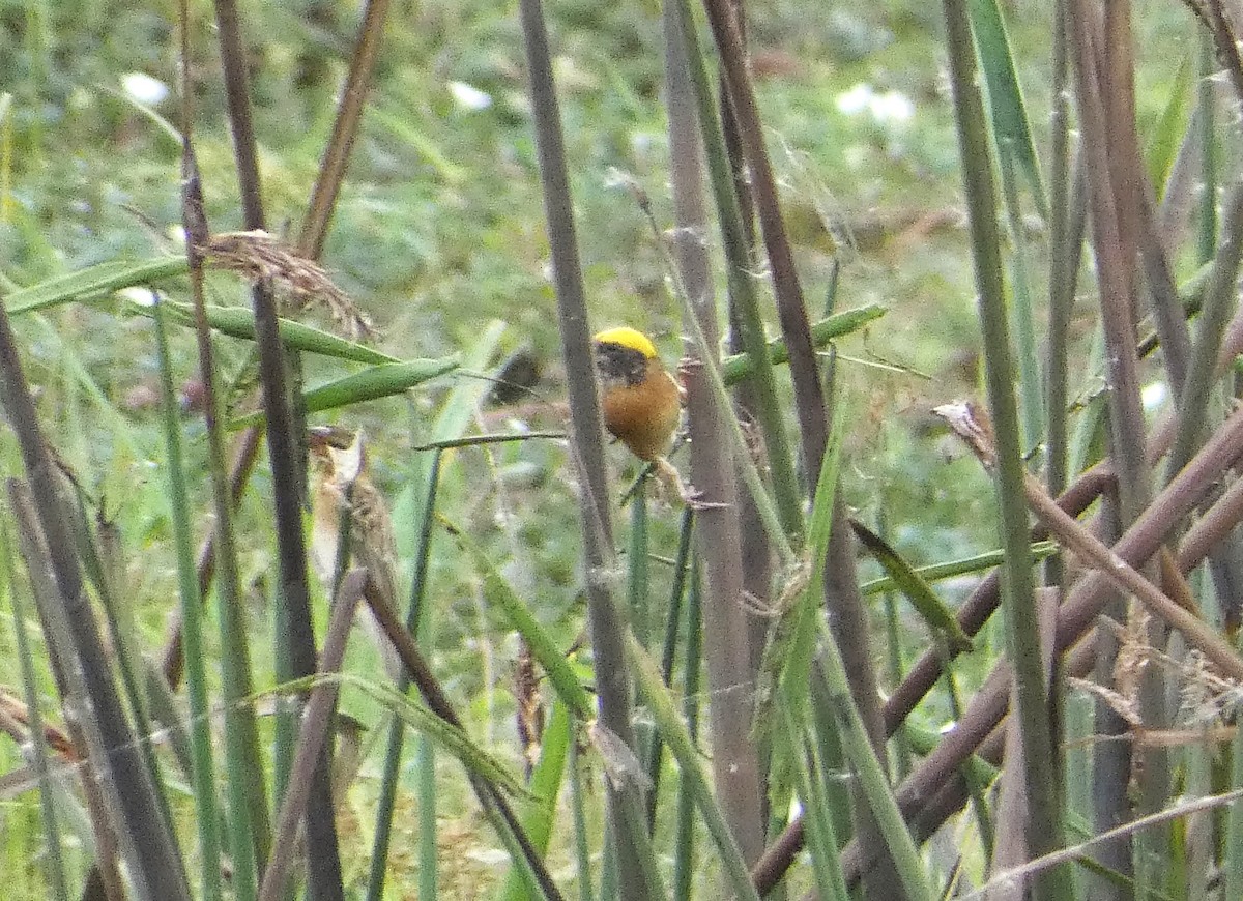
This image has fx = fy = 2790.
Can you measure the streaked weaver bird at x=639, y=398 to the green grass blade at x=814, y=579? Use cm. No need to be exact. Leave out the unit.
41

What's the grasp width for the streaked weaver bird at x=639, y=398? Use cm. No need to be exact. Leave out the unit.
5

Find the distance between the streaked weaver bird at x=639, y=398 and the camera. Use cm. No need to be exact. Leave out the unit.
184

